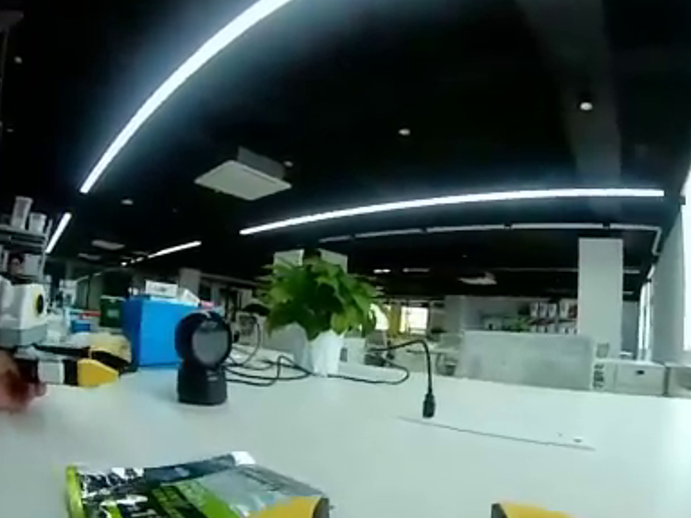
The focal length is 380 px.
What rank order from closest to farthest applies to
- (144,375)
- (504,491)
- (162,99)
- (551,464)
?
(504,491) < (551,464) < (144,375) < (162,99)

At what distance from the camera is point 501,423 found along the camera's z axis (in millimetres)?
484

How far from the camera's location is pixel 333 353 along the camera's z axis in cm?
103.2

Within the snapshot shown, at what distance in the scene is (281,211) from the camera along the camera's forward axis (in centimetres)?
545.6

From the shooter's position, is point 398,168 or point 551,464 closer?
point 551,464

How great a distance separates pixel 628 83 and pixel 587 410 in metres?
2.686

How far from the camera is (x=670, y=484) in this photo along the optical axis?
20.3 cm

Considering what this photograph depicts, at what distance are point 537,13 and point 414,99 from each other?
1.289 metres

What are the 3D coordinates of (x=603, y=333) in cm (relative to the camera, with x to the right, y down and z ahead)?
(345.0, 92.4, 420.9)

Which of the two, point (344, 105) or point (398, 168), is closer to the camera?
point (344, 105)

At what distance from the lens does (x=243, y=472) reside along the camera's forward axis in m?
0.241

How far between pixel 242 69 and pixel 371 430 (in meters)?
3.070

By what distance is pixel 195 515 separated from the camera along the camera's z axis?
6.45 inches

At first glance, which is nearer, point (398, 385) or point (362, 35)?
point (398, 385)

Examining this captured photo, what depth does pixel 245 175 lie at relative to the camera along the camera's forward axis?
167.76 inches

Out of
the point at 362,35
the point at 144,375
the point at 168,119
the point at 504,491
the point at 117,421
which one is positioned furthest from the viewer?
the point at 168,119

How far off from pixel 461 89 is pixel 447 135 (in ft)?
2.188

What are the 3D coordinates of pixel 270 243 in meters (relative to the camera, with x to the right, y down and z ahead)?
(-1.142, -0.251, 5.754)

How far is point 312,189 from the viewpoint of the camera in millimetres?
4804

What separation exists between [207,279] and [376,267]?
269.4cm

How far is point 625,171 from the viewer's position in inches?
118.11

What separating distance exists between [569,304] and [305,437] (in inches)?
202.97

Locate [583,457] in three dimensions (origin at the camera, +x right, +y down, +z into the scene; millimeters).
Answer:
(256, 215, 315)
